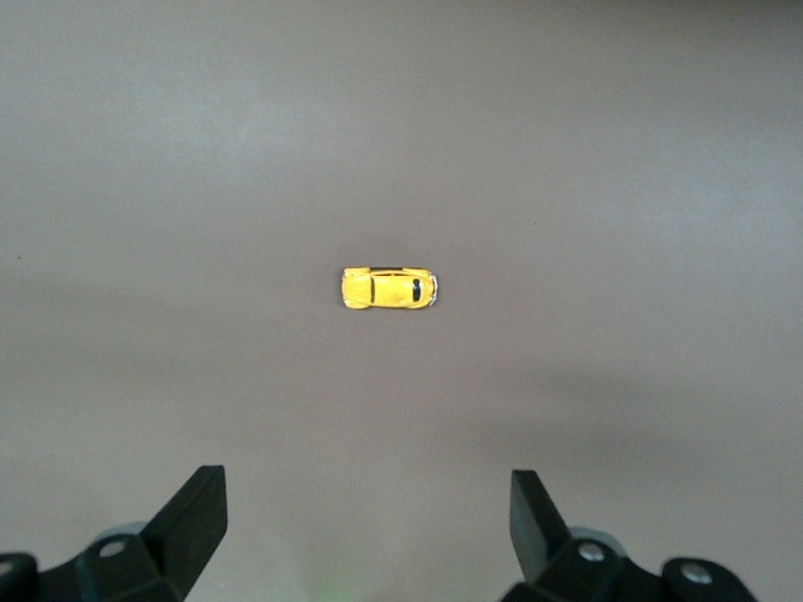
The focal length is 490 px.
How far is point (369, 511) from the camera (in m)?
0.628
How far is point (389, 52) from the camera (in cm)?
53.2
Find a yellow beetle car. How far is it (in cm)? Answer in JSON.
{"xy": [369, 287], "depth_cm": 54.5}
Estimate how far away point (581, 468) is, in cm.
60.5
